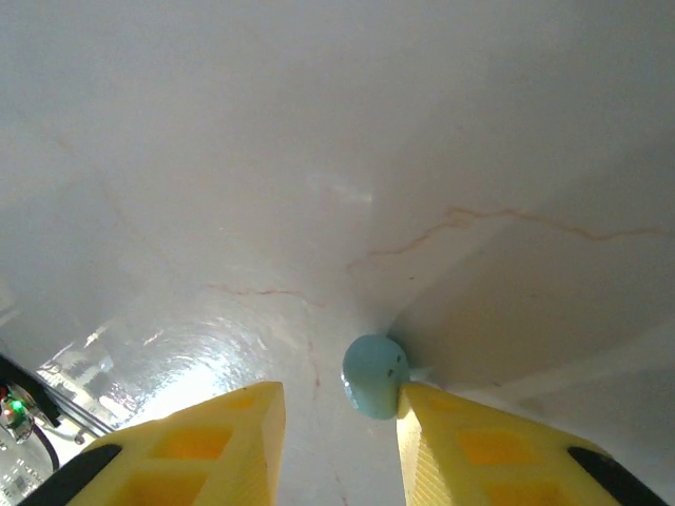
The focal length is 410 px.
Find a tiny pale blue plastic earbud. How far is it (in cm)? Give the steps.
Location: (375, 368)
Edges: (359, 412), (388, 338)
Size in the image = sqrt((388 - 359)^2 + (412 - 338)^2) = 79 px
Actual size ≈ 1.9 cm
Depth = focal length * actual size / size in the image = 410 * 1.9 / 79 = 9.9 cm
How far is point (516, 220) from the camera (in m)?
0.066
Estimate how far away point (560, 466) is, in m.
0.058
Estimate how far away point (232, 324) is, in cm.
13.1
